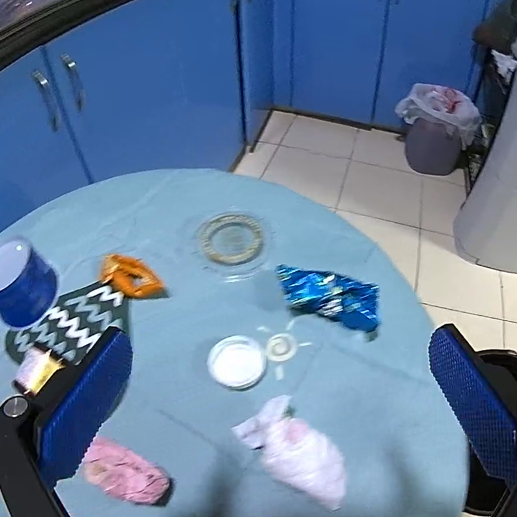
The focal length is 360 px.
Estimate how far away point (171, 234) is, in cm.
35.3
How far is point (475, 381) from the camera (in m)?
0.078
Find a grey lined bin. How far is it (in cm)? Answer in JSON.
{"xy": [437, 128], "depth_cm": 119.9}
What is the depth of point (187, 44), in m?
0.800
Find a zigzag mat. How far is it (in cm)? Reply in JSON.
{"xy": [76, 319], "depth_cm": 28.4}
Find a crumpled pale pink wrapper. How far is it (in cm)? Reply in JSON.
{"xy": [299, 449], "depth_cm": 19.1}
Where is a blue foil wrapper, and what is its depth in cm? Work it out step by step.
Pixel: (331, 296)
Edge pixels: (279, 282), (377, 311)
Size in the image = √((377 - 279)² + (311 - 282)²) = 102 px
True size ≈ 8.2 cm
Depth = focal length × true size / size in the image = 360 × 8.2 / 102 = 28.9 cm
